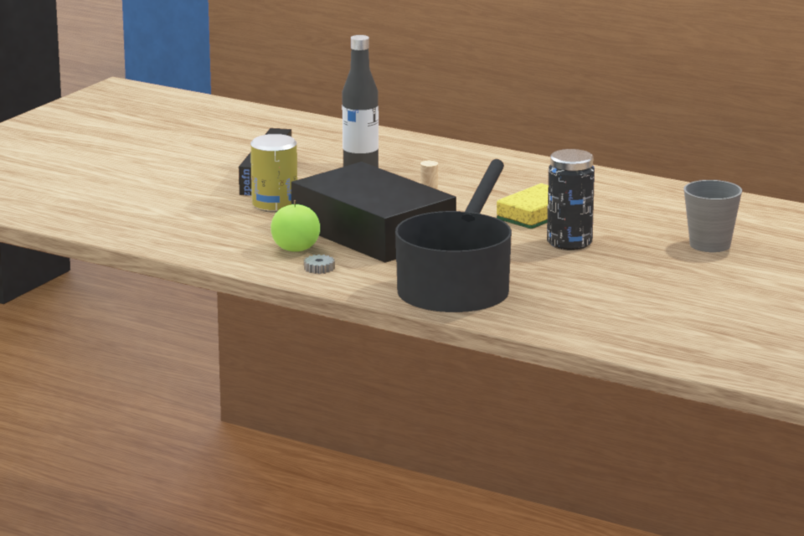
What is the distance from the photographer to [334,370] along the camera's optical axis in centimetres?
501.2

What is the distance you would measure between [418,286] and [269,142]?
495 millimetres

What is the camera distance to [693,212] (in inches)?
147.32

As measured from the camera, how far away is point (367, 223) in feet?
12.229

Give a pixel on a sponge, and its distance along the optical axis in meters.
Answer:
(525,207), 3.858 meters

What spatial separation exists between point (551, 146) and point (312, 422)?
87.9cm

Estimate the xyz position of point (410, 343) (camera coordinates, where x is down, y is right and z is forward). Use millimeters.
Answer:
(151, 18, 4890)

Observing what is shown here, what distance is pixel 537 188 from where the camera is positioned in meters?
3.939

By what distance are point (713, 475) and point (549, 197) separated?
1.063 meters

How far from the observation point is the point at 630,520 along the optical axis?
4.752 metres

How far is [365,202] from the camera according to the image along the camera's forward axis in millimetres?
3757

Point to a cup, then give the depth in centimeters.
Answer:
(711, 213), 372.8 centimeters

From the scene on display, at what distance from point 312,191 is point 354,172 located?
10.6 centimetres

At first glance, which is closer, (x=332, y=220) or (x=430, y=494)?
(x=332, y=220)

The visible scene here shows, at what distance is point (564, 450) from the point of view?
15.681 ft

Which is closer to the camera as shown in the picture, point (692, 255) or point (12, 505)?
point (692, 255)

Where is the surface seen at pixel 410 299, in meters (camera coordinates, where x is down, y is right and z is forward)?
(0.046, 0.013, 3.558)

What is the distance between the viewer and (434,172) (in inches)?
155.43

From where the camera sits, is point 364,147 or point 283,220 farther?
point 364,147
